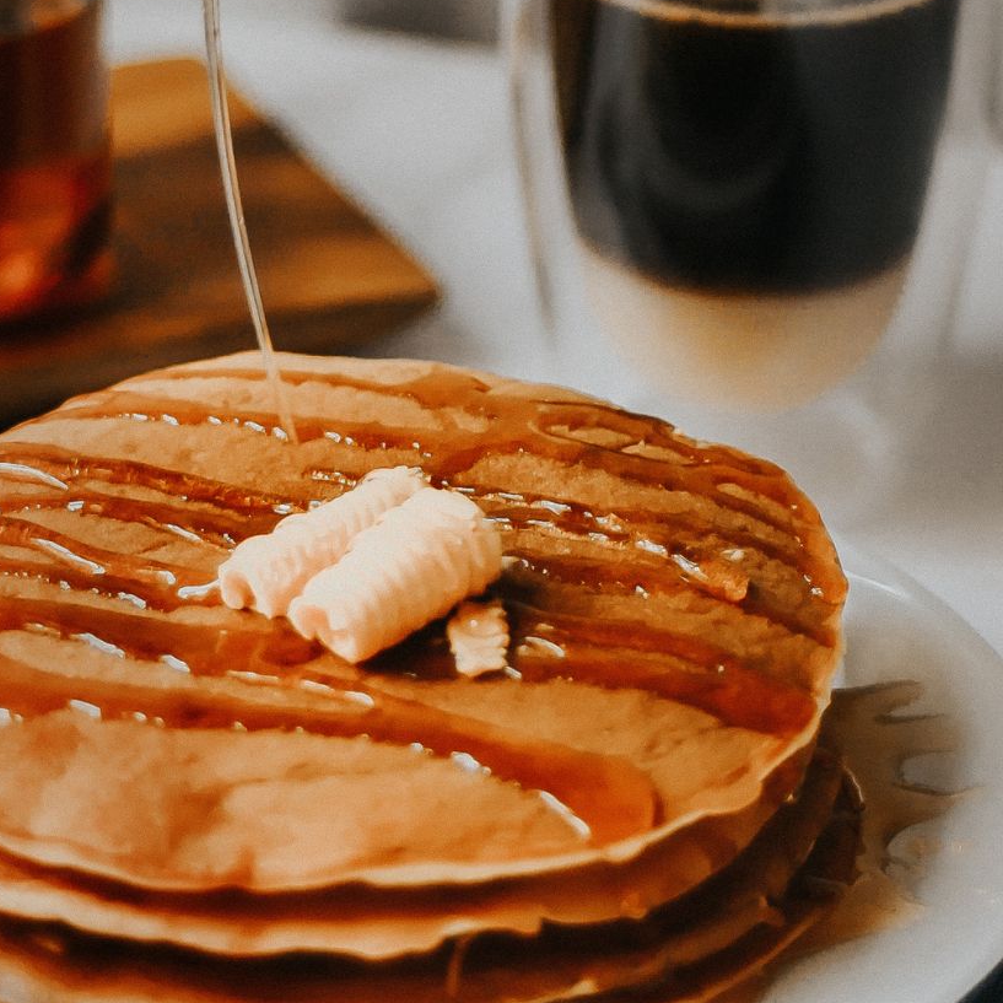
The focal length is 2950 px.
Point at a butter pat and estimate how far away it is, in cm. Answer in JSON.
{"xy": [400, 573], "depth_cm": 40.6}
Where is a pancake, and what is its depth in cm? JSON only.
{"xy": [313, 769], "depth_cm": 39.3}
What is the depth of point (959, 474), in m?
0.572
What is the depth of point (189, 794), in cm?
38.9
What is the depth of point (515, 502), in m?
0.446
